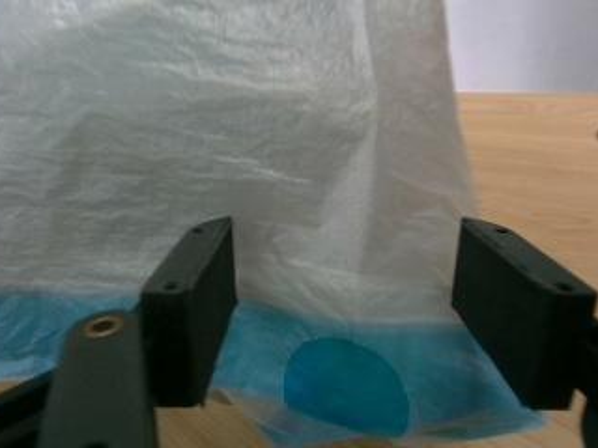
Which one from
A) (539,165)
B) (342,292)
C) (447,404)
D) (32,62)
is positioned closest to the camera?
(447,404)

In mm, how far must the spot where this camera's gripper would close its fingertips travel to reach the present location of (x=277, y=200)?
29

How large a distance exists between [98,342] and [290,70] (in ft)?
0.34

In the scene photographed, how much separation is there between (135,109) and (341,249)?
80mm

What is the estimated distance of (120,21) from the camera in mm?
144

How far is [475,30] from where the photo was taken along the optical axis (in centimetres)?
159.5

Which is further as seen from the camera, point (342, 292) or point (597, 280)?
point (597, 280)

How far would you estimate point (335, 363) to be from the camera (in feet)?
0.37

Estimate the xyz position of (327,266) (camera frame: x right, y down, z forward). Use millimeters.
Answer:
(9, 13, 125)

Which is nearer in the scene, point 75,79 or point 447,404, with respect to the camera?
point 447,404

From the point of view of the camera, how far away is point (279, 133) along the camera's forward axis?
0.13m

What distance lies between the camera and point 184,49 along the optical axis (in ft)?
0.46

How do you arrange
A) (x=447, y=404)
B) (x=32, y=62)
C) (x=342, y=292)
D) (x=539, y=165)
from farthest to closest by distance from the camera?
1. (x=539, y=165)
2. (x=32, y=62)
3. (x=342, y=292)
4. (x=447, y=404)

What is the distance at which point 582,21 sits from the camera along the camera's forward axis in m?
1.37

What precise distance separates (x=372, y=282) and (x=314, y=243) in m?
0.02

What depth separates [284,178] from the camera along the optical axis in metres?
0.13

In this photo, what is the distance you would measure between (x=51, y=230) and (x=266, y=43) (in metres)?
0.10

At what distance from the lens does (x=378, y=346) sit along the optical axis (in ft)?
0.37

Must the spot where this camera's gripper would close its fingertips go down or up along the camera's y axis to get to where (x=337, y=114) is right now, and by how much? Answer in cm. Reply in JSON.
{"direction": "up", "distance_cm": 4.1}

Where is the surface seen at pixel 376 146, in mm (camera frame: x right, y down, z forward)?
(24, -24, 125)

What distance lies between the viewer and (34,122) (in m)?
0.14

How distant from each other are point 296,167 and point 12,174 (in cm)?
9.6

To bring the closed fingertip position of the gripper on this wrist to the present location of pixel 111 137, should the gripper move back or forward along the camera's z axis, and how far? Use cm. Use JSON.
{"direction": "forward", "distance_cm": 2.1}

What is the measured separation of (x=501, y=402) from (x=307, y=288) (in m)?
0.06

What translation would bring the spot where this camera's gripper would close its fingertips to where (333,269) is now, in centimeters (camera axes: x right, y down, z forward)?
(-0.1, 0.8, 1.2)

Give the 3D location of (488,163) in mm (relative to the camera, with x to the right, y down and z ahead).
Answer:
(169, -54, 357)

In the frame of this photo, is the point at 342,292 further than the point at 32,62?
No
